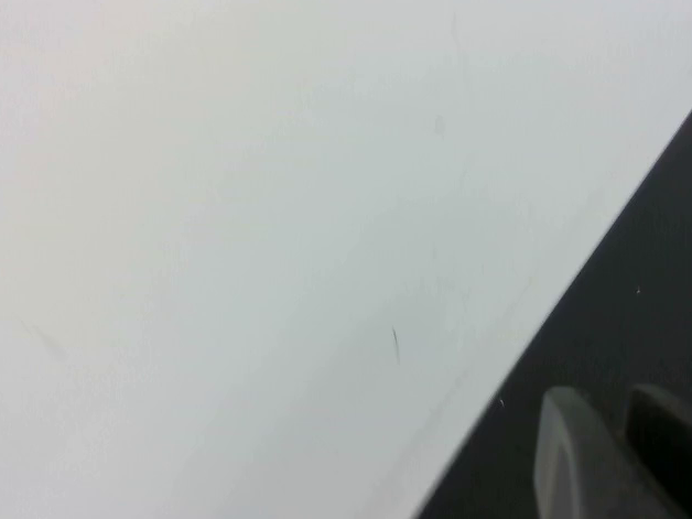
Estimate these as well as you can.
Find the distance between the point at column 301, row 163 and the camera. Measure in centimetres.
roughly 28.9cm

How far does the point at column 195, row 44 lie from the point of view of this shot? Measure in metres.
roughly 0.274m

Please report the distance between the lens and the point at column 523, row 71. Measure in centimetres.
roughly 33.6cm

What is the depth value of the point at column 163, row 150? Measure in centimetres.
roughly 26.8cm

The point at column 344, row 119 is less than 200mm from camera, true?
nope

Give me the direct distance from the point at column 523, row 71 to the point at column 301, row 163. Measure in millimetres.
roughly 129mm

